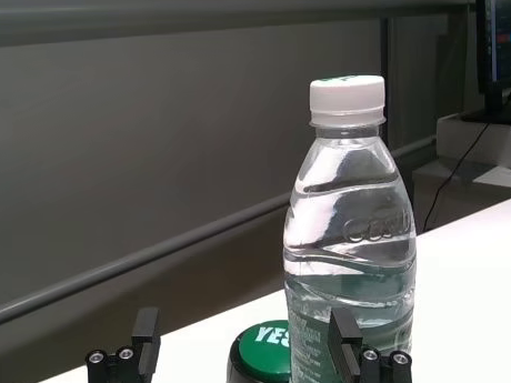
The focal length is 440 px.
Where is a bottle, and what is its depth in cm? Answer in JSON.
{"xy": [350, 230], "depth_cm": 17.7}
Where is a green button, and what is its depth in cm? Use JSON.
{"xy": [263, 348], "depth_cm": 30.9}
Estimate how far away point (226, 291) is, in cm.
105.1
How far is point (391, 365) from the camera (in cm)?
13.7
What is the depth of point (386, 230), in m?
0.179
